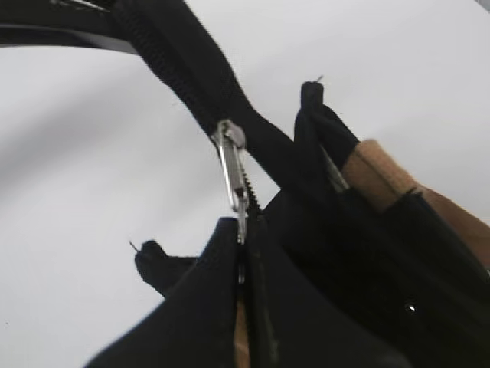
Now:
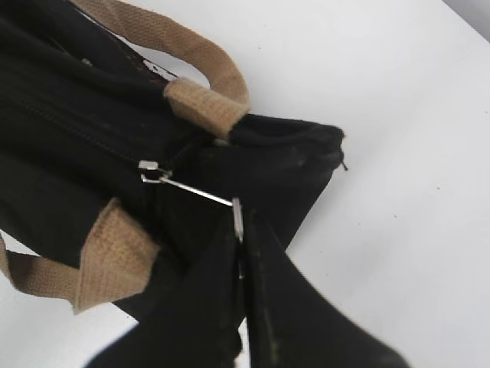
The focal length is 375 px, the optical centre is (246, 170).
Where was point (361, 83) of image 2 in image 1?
out of view
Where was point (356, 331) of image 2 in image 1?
on the gripper
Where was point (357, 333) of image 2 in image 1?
on the gripper
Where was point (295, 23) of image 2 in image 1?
out of view
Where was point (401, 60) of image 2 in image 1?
out of view
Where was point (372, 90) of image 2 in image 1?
out of view
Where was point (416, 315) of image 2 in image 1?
out of view
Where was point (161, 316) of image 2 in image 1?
on the gripper
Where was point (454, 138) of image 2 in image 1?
out of view
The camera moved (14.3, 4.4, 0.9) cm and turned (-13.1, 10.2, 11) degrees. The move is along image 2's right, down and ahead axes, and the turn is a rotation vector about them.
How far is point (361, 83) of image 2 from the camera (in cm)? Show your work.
Match in image 1: out of view, so can't triangulate
Depth by eye ≈ 30.3 cm
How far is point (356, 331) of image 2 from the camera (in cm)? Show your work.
Match in image 1: it moves with the camera, so can't triangulate
Depth by eye ≈ 6.4 cm
